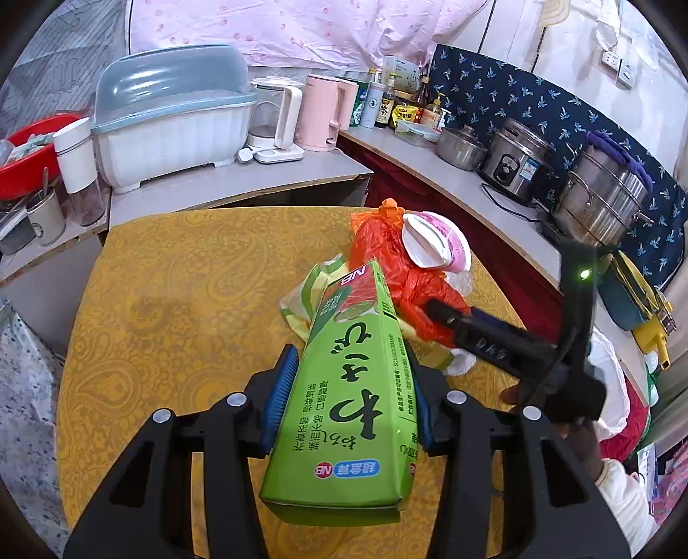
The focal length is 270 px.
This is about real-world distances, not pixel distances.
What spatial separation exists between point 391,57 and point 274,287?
3.749 feet

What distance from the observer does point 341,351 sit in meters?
0.10

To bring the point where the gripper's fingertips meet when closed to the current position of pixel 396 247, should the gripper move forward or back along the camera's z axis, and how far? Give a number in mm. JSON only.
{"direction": "forward", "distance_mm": 110}

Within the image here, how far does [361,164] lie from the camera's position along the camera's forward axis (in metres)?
0.75

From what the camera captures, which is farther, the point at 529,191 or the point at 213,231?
the point at 529,191

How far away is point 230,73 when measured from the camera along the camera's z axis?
0.43 metres

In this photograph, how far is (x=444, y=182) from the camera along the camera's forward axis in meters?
0.65

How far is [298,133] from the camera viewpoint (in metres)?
0.71

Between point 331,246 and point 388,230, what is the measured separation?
0.533 ft

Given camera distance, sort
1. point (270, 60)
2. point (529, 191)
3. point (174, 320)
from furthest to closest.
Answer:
1. point (529, 191)
2. point (270, 60)
3. point (174, 320)

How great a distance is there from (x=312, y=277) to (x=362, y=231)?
6.4cm

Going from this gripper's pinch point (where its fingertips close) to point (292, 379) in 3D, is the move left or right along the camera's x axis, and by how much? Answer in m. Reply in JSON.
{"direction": "left", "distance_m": 0.020}

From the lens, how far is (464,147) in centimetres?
75.5

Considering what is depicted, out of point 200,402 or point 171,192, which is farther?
point 171,192

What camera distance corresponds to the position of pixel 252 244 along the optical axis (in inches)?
14.27

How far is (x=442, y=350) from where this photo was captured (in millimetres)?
215

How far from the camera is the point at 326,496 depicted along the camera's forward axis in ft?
0.17

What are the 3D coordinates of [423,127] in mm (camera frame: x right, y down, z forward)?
(307, -594, 889)

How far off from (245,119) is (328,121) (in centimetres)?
27.4

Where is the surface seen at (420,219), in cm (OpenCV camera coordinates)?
(7.1, -5.6, 23.8)

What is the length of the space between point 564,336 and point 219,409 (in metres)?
0.18

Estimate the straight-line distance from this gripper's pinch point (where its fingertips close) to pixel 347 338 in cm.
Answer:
2.9

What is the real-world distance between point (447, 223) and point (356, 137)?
631 millimetres

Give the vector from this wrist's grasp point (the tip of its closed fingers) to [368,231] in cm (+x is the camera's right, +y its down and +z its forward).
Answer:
(2.2, -7.8, 10.8)

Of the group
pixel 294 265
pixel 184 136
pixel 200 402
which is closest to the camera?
pixel 200 402

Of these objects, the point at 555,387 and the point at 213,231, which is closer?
the point at 555,387

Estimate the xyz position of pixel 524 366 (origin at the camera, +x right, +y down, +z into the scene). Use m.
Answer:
(0.110, 0.054, 0.129)
